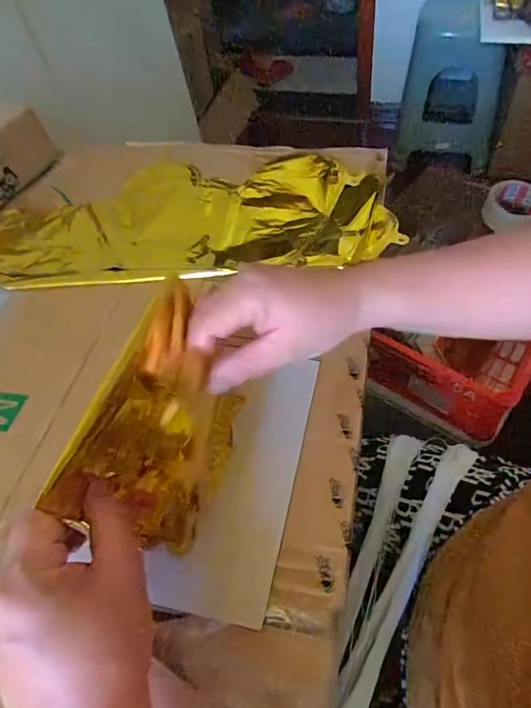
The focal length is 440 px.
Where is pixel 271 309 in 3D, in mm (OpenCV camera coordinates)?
(5, -29, 265)

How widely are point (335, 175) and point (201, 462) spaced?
0.387 metres

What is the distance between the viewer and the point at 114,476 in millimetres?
253

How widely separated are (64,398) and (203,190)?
298 millimetres

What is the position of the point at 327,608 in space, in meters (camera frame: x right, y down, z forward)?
(0.041, 0.157, 0.282)

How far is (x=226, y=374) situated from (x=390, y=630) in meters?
0.342

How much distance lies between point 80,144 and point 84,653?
587 millimetres

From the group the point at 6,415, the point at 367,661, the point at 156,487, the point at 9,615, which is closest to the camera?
the point at 9,615

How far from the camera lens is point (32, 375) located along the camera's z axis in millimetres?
410

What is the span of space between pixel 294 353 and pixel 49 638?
17.6cm

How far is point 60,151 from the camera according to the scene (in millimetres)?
584

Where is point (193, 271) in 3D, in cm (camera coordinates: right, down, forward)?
(-6.9, -8.5, 44.1)

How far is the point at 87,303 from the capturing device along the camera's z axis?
0.447 m

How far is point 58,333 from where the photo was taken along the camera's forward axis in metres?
0.433

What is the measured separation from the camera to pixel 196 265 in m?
0.442

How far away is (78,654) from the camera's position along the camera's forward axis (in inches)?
8.04

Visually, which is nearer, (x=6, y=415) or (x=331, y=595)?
(x=331, y=595)

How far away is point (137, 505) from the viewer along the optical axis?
0.826ft

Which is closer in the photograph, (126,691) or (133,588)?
(126,691)

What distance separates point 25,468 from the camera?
36.2cm

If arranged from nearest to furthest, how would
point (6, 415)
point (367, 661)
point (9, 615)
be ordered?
point (9, 615) → point (6, 415) → point (367, 661)

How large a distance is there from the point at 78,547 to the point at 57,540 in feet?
0.034

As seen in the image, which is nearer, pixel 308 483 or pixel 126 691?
pixel 126 691
